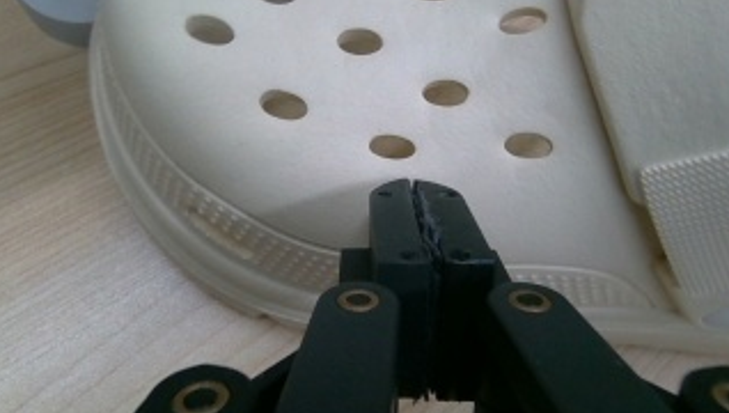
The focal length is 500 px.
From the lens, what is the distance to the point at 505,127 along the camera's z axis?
0.387 feet

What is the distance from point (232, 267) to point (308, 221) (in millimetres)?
26

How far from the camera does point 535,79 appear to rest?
0.119m

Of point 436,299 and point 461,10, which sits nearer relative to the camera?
point 436,299

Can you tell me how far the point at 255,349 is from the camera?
5.67 inches

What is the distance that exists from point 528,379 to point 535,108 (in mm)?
75

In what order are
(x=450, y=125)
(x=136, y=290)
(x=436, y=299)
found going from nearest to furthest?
(x=436, y=299) → (x=450, y=125) → (x=136, y=290)

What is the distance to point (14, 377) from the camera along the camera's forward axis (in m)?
0.130

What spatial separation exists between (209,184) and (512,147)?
0.234ft

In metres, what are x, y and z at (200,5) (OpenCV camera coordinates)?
(-0.041, -0.050, 0.125)

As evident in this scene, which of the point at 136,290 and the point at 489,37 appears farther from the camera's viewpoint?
the point at 136,290

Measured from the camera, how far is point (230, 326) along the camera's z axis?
0.477ft

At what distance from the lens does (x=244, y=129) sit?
0.113 m

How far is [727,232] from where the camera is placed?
0.339 feet

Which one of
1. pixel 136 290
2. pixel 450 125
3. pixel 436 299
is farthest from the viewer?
pixel 136 290

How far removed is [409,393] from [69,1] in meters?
0.159

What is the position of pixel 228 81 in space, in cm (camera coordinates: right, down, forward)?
(-3.2, -2.9, 11.7)

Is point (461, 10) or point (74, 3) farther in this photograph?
point (74, 3)

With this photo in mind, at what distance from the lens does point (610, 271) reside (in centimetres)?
11.8

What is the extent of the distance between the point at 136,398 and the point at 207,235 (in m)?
0.055

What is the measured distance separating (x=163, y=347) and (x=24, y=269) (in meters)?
0.045

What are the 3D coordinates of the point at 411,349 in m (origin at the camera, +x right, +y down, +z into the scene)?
(0.008, 0.023, 0.080)

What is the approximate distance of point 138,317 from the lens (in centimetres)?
14.1
